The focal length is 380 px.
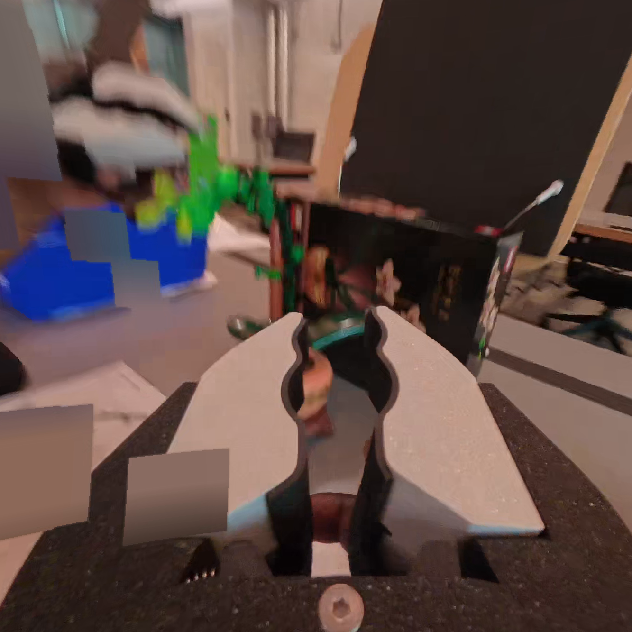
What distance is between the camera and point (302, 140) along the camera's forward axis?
3417 millimetres

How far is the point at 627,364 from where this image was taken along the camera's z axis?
1.742 ft

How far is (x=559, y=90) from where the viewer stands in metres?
0.364

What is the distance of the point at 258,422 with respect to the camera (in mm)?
82

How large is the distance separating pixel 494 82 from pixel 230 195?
0.377m

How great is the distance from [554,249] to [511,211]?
5.7 cm

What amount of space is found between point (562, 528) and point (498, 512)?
0.39 inches

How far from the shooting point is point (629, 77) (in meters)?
0.332

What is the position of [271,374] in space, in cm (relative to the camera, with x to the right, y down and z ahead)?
(-1.1, 1.5, 9.6)

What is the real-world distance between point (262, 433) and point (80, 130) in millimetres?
246

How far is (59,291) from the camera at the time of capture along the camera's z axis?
0.526m

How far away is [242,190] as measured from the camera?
0.181 meters

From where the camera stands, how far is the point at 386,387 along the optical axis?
0.301ft

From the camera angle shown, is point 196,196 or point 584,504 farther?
point 196,196

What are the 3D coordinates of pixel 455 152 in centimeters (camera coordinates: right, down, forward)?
(15.6, -17.8, 42.8)

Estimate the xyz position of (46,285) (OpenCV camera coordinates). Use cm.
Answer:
(-33.5, -3.4, 51.0)

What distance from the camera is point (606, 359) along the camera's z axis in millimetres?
540

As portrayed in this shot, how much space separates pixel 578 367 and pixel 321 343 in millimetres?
412

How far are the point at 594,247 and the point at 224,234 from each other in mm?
1478
